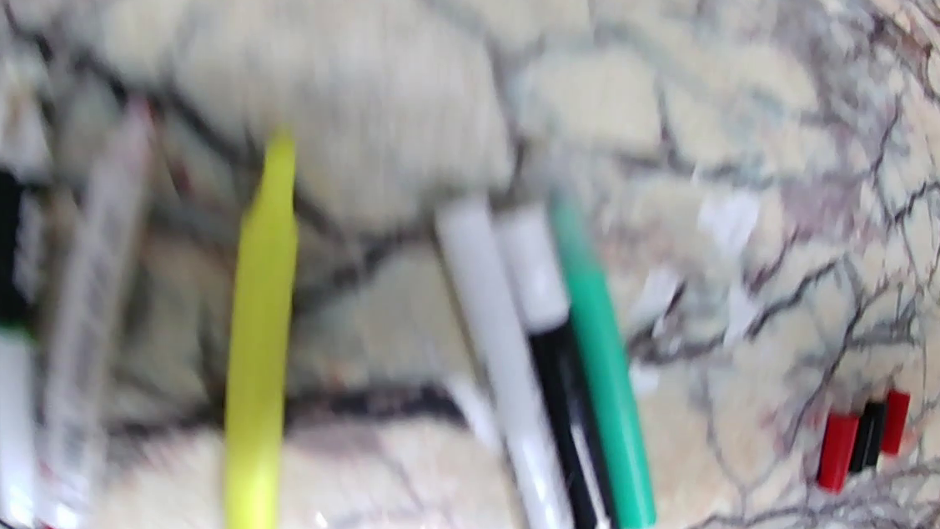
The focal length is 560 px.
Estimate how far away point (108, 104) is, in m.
0.13
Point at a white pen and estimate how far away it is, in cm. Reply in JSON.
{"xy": [97, 281], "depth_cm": 12.3}
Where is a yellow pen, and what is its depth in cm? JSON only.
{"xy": [259, 299], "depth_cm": 13.5}
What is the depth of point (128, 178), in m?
0.13
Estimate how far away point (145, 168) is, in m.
0.13
